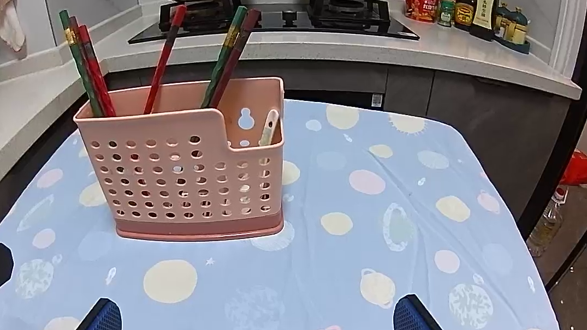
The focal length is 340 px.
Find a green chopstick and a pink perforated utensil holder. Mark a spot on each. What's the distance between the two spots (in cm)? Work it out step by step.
Green chopstick: at (227, 46), depth ≈ 27.0 cm
Pink perforated utensil holder: at (178, 172), depth ≈ 29.0 cm
Difference across the image ≈ 11.7 cm
Depth difference = 29.0 − 27.0 = 2.0 cm
Straight-line distance = √(difference across the image² + depth difference²) = √(11.7² + 2.0²) = 11.9 cm
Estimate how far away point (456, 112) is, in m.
0.736
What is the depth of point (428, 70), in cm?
67.5
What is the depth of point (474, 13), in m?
0.805
